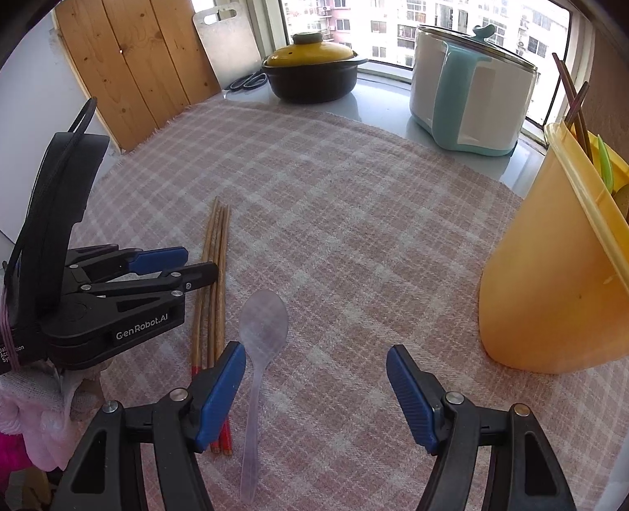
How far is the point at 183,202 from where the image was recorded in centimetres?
26.4

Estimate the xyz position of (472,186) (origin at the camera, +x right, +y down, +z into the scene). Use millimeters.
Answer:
(172, -79, 231)

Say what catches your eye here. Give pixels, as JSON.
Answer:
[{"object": "yellow lid", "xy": [311, 55]}, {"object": "cutting board", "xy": [228, 47]}, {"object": "clear plastic spoon", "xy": [261, 334]}, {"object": "yellow utensil holder", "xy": [558, 281]}]

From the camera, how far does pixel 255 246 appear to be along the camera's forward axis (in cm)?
21.5

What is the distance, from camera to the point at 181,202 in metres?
0.264

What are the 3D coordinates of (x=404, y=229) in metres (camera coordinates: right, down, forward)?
(0.077, -0.023, 0.208)

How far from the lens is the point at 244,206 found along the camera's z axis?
24.4cm

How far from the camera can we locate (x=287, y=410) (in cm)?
14.2

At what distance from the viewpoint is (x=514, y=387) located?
0.124 m

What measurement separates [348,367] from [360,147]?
240 mm

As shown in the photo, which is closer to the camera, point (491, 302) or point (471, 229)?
point (491, 302)

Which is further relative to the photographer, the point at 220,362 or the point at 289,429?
the point at 289,429

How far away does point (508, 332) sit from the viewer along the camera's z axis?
0.115 meters

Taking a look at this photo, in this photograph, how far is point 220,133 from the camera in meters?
0.344

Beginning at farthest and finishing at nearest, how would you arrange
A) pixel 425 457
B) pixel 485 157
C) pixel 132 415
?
pixel 485 157 > pixel 425 457 > pixel 132 415

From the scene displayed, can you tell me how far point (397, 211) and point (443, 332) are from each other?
115mm

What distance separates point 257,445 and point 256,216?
193 mm

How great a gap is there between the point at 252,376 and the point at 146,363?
10.2cm
